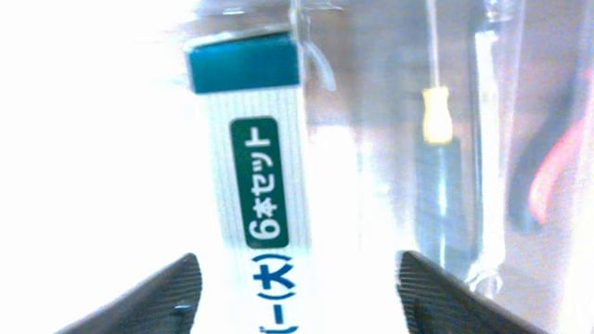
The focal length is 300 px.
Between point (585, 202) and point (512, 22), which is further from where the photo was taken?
point (585, 202)

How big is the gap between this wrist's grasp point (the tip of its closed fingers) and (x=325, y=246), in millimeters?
66

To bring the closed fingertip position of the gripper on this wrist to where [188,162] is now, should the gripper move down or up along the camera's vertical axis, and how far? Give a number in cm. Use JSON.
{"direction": "up", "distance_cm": 3.6}

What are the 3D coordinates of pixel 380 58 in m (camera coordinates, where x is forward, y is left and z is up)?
(0.135, -0.039, 0.048)

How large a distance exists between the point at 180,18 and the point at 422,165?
5.13 inches

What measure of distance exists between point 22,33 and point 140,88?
4.9 cm

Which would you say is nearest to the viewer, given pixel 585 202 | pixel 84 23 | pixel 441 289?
pixel 441 289

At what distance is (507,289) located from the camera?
17.6 centimetres

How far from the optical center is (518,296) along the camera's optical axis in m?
0.18

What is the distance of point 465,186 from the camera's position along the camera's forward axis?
0.16 m

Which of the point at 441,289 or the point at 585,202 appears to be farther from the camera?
the point at 585,202

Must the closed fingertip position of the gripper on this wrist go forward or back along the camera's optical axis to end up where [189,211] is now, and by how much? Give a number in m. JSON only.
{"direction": "forward", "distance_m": 0.053}

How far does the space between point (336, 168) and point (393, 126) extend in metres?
0.03

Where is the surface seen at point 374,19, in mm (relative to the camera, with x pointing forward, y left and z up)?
(131, -35, 64)

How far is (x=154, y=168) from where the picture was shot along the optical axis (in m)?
0.14

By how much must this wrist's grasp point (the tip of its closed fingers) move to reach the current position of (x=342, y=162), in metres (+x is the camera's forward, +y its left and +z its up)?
(0.052, -0.023, 0.036)

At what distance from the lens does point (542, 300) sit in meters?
0.18

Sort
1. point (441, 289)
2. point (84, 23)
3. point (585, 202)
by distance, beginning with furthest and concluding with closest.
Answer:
point (585, 202)
point (84, 23)
point (441, 289)

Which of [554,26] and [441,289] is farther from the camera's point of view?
[554,26]

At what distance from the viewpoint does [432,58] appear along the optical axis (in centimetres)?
13.7

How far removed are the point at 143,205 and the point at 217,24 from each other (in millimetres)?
91

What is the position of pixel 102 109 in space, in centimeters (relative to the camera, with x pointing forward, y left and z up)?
(13.2, 8.5, 2.5)

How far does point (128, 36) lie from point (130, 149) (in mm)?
49

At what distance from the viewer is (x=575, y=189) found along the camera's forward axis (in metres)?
0.16

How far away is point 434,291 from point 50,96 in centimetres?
16.2

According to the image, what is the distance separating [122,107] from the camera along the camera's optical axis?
0.435ft

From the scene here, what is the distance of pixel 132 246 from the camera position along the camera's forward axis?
150 millimetres
